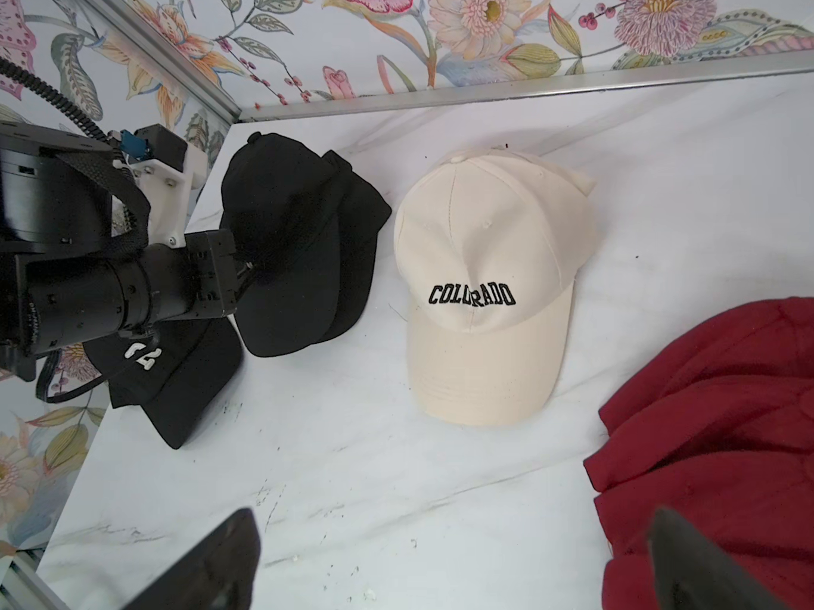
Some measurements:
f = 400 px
Q: The maroon caps at pixel (791, 491) sideways from the fingers: how far? Tell me briefly.
A: Maybe 15.9 centimetres to the right.
Q: how far forward must the claw go to be level with the maroon caps at pixel (791, 491)
Tell me briefly.
A: About 7.1 centimetres, forward only.
